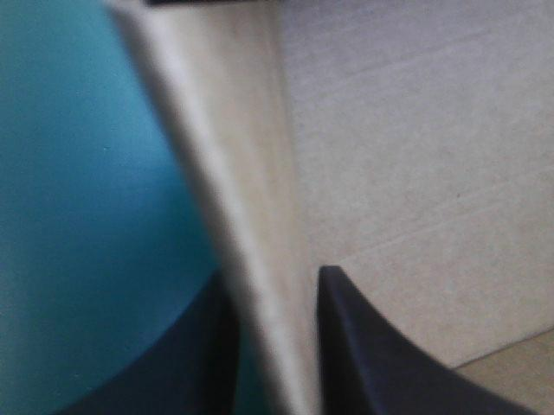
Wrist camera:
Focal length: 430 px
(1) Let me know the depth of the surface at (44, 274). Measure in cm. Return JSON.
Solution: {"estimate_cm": 24.6}
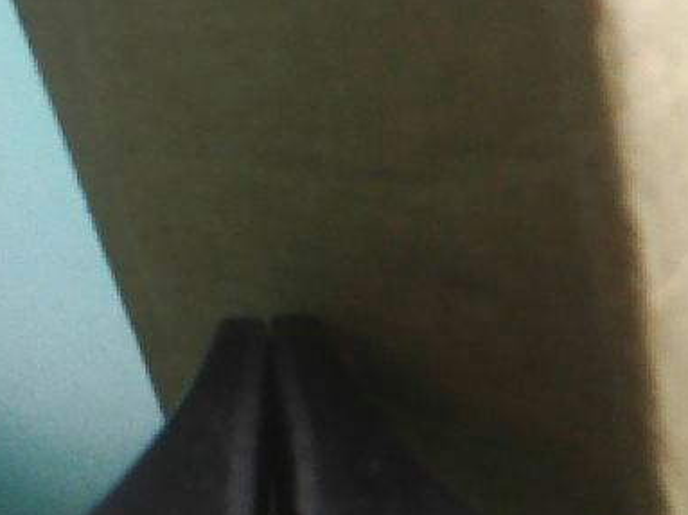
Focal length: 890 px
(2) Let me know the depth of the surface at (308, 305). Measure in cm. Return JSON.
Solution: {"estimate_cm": 12.0}
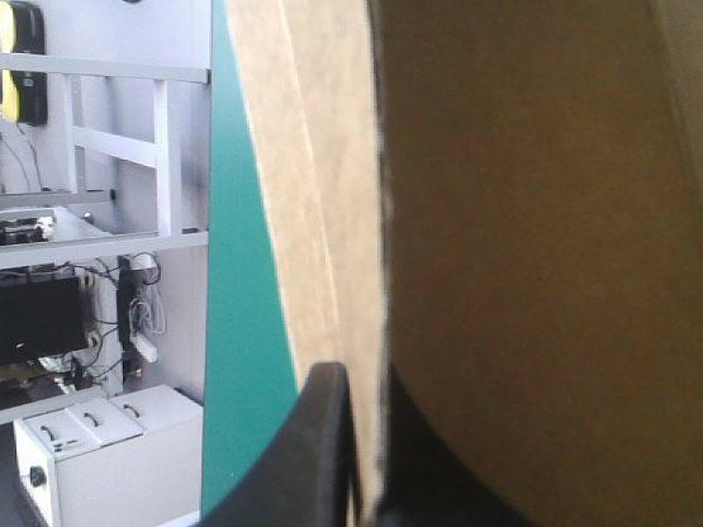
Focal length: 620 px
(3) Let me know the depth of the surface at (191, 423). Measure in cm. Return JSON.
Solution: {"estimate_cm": 159.7}
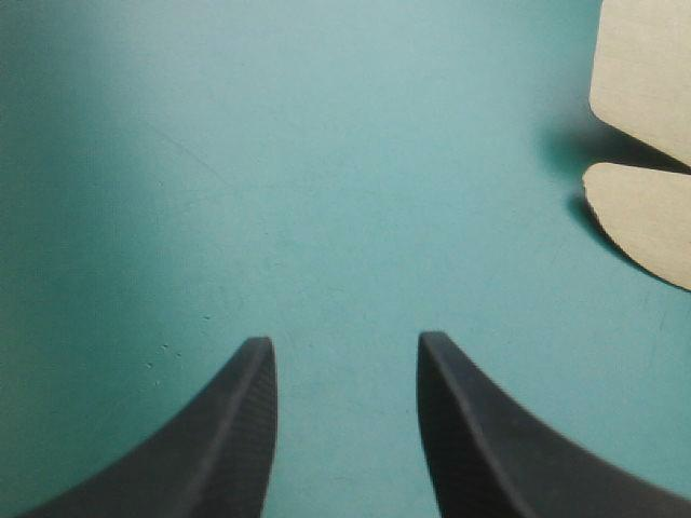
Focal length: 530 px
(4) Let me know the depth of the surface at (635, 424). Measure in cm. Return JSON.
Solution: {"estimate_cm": 32.7}
